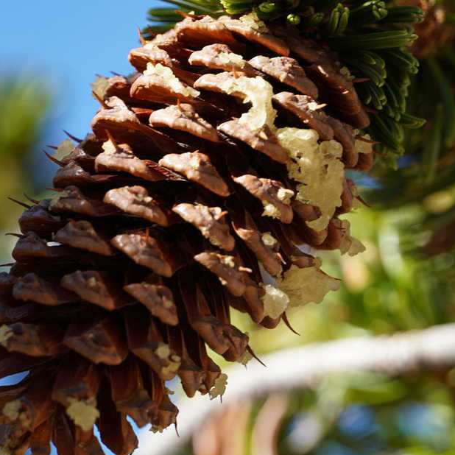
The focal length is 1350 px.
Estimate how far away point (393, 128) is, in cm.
21.9
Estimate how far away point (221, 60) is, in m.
0.211
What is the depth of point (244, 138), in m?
0.207
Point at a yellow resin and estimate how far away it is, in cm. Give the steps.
Pixel: (315, 171)
Edges: (299, 128), (329, 221)
Size in the image = sqrt((329 - 299)^2 + (221 - 128)^2) = 98 px
True size ≈ 1.5 cm
Depth = focal length * true size / size in the image = 1350 * 1.5 / 98 = 20.7 cm
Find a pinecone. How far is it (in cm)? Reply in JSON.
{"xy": [168, 235], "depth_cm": 20.9}
